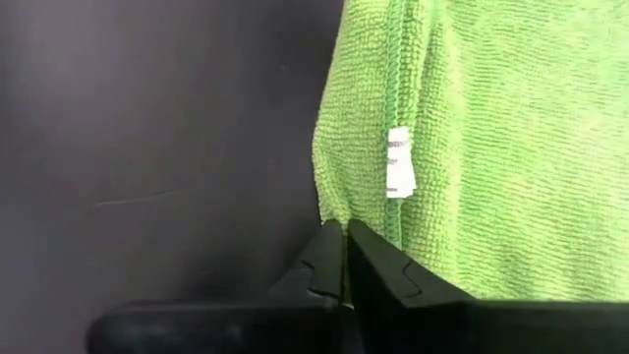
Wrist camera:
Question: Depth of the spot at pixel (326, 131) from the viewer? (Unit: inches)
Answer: 4.8 in

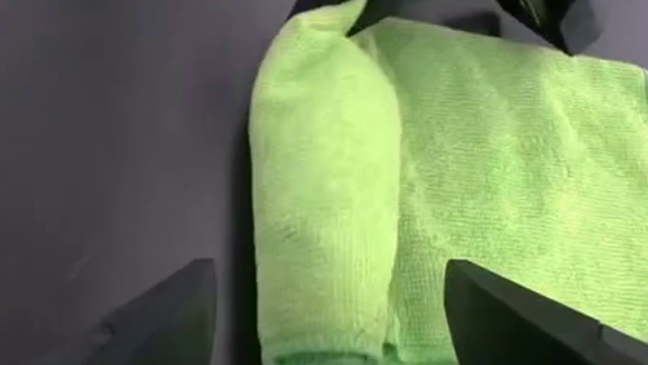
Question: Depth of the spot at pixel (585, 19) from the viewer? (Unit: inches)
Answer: 8.5 in

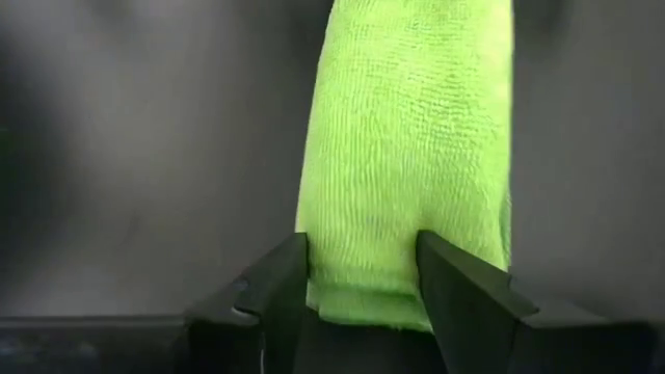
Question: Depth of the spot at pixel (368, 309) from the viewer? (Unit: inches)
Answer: 4.4 in

